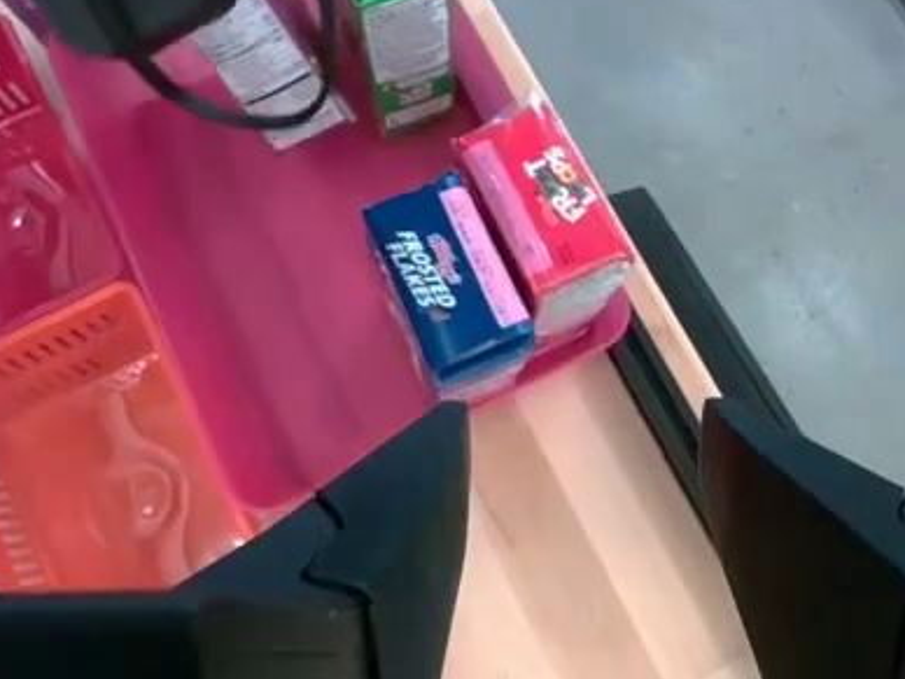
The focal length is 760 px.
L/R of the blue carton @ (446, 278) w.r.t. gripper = left
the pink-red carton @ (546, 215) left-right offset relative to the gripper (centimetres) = left by 0.6
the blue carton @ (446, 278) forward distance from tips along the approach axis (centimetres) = 15.3
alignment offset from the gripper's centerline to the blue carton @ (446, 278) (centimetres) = left by 4.0 and down by 2.5
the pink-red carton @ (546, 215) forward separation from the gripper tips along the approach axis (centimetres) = 17.2
